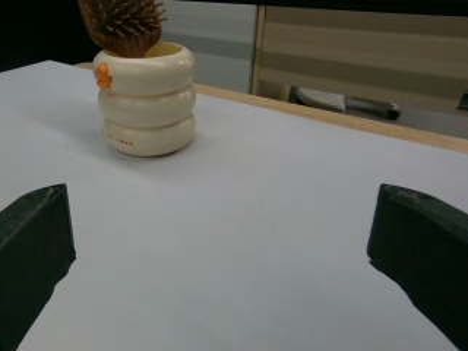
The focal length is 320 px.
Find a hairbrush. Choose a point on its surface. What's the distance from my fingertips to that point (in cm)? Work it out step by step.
Where the fingertips would meet: at (215, 199), depth: about 11.2 cm
Hairbrush: at (122, 21), depth: about 29.9 cm
Ahead = object depth - fingertip depth = 29.9 - 11.2 = 18.7 cm
Right of the fingertips: about -7.4 cm
Down from the fingertips: about -15.5 cm
Total distance = sqrt(ahead^2 + right^2 + down^2) = sqrt(18.7^2 + (-7.4)^2 + (-15.5)^2) = 25.4 cm
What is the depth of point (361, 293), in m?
0.20
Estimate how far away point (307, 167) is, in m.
0.32
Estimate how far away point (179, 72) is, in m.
0.29
